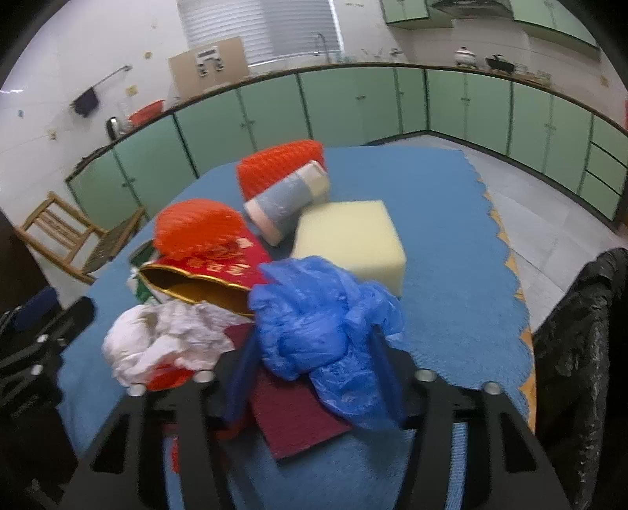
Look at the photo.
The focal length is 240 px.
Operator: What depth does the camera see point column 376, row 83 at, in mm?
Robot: 1512 mm
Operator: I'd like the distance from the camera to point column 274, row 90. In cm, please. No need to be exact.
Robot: 128 cm
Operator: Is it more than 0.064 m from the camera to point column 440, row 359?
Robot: Yes
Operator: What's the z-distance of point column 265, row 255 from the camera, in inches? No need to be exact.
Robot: 7 in
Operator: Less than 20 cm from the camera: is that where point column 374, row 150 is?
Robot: No
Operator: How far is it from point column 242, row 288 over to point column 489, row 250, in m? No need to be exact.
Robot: 0.20 m
